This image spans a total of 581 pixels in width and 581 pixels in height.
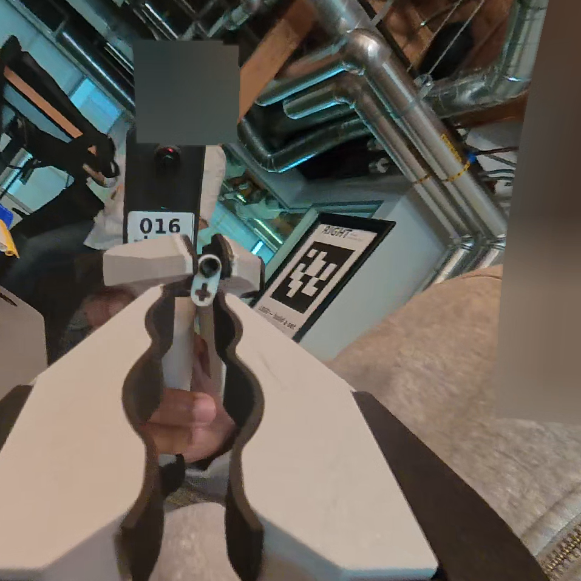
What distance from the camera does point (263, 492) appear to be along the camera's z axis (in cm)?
7.2

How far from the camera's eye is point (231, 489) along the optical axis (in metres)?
0.071

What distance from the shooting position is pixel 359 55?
2.748 metres

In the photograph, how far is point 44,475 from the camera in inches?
2.67

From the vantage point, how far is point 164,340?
0.116 metres

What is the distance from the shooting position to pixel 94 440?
7.6cm

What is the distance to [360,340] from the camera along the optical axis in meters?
0.370

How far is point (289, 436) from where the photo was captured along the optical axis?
8.3cm
